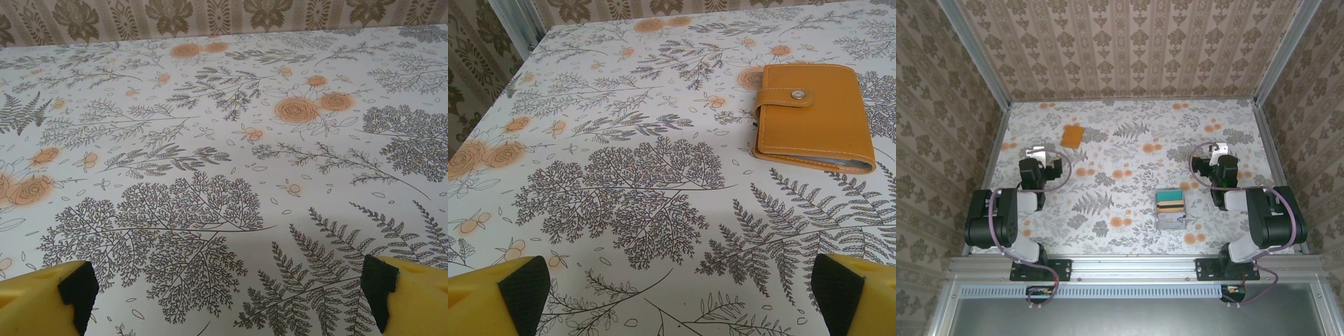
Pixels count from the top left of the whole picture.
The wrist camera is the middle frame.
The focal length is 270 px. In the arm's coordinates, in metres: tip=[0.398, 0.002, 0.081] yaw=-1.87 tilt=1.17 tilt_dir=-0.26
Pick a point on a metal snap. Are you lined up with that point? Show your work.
Metal snap: at (796, 94)
Going straight down, the gripper lands at: (692, 314)
Gap right in the image ~ 0.087 m
Gap up in the image ~ 0.139 m
Image right, in the arm's axes = (cos(yaw), sin(yaw)) = (cos(-1.87), sin(-1.87)) = (-0.295, -0.956)
Image up, in the arm's axes = (-sin(yaw), cos(yaw)) = (0.956, -0.295)
Move = gap right * image right + gap up * image up = 0.087 * (-0.295, -0.956) + 0.139 * (0.956, -0.295) = (0.107, -0.124) m
Target = tip + move = (0.398, 0.002) + (0.107, -0.124) = (0.505, -0.122) m
Distance to move = sqrt(0.107**2 + (-0.124)**2) = 0.164 m
Lined up (within 0.02 m)? 0.164 >= 0.02, so no
